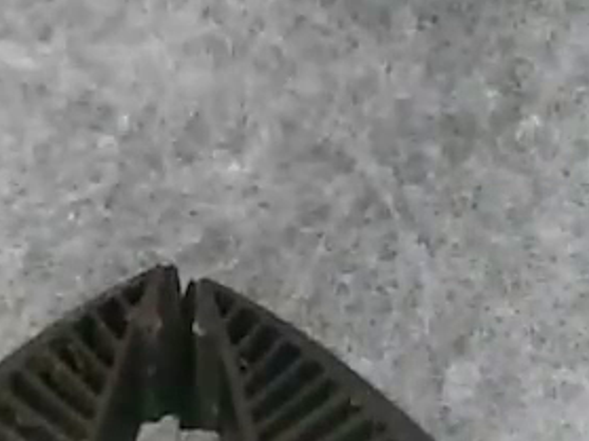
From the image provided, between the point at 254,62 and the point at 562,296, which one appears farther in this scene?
the point at 562,296

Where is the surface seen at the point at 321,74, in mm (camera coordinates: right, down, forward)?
(4, -22, 142)

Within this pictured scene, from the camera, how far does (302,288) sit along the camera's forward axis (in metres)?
0.143

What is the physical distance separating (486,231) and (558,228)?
0.042 ft

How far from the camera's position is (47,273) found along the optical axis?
13.1 cm

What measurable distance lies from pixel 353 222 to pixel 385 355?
0.021m

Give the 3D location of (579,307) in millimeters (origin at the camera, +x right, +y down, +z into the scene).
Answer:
(45, 14, 160)

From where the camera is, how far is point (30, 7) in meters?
0.127

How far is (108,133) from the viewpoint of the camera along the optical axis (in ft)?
0.432

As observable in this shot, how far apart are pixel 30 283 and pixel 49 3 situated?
39mm

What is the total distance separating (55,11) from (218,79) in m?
0.025

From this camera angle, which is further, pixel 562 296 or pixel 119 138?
pixel 562 296

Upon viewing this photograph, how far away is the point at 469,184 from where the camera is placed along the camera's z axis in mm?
152

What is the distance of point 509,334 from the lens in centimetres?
15.6

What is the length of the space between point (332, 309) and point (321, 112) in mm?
29

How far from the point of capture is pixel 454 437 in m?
0.154

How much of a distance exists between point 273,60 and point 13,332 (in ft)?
0.174

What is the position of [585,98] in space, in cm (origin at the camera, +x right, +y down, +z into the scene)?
(4.7, -2.0, 15.8)

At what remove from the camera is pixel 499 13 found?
15.1 centimetres

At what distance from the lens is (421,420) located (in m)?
0.152
